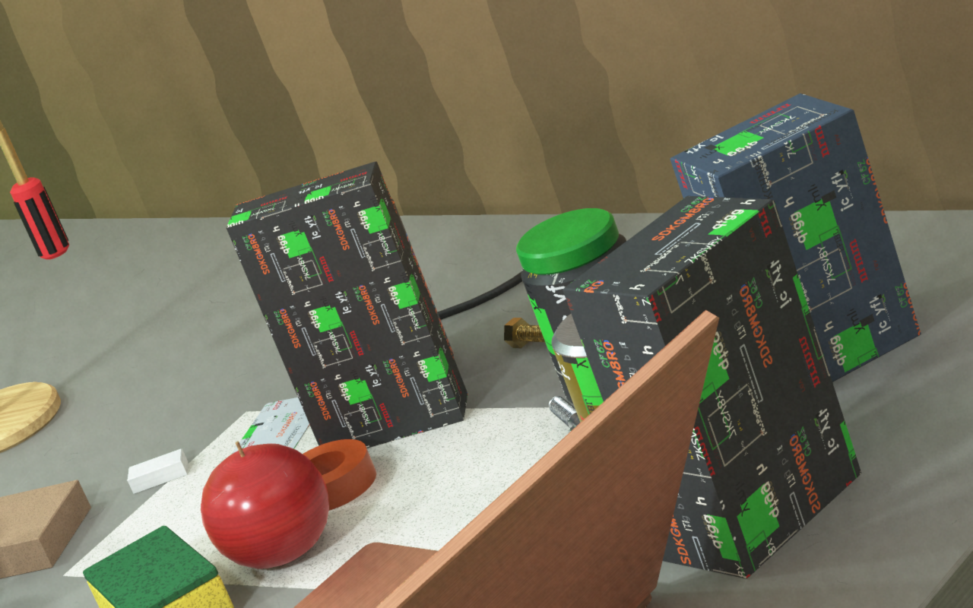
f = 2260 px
Looking through the camera, the screwdriver at (34, 207) is about 1.70 meters away.
From the viewpoint of this photo, the block at (157, 471) is 1.60 meters away.
Of the surface at (131, 201) and the box at (817, 220), the one in front from the camera's view is the box at (817, 220).
distance from the block at (157, 471) to the box at (817, 220) is roughly 0.52 meters
The estimated depth of the surface at (781, 144) from the camera is 1.34 meters.
The depth of the surface at (517, 604) is 1.06 meters.
From where the picture was taken, the surface at (242, 549) is about 1.39 meters away.
From the viewpoint of this photo, the surface at (175, 549) is 1.42 meters away.
